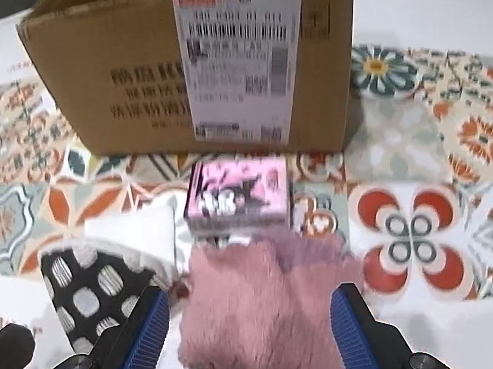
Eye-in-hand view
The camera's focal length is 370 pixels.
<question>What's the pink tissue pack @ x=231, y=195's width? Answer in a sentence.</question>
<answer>A grasp on the pink tissue pack @ x=231, y=195 requires a jaw opening of about 68 millimeters.</answer>
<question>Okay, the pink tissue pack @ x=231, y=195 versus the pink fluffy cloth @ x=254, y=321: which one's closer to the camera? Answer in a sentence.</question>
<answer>Of the two, the pink tissue pack @ x=231, y=195 and the pink fluffy cloth @ x=254, y=321, the one nearest the camera is the pink fluffy cloth.</answer>
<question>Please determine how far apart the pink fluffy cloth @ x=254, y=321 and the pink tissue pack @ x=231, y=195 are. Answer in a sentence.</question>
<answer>The pink fluffy cloth @ x=254, y=321 and the pink tissue pack @ x=231, y=195 sit about 91 millimeters from each other.</answer>
